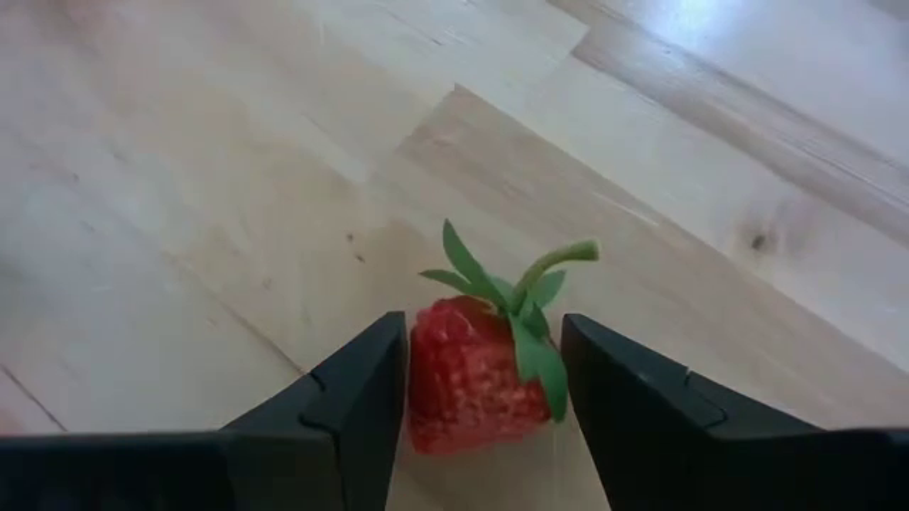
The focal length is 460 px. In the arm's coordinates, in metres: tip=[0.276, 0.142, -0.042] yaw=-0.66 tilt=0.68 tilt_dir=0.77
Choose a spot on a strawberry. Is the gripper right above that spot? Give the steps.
Strawberry: pixel (487, 391)
Going straight down, the gripper lands at: (496, 329)
Gap right in the image ≈ -0.004 m
Gap up in the image ≈ -0.014 m
Image right, in the arm's axes = (cos(yaw), sin(yaw)) = (cos(-0.66), sin(-0.66)) = (0.790, -0.613)
Image up, in the arm's axes = (-sin(yaw), cos(yaw)) = (0.613, 0.790)
Move = gap right × image right + gap up × image up = -0.004 × (0.790, -0.613) + (-0.014) × (0.613, 0.790) = (-0.012, -0.009) m
Target = tip + move = (0.276, 0.142) + (-0.012, -0.009) = (0.264, 0.133) m
Distance to move = √((-0.012)² + (-0.009)²) = 0.015 m
Lined up (within 0.02 m)? 0.015 < 0.02, so yes
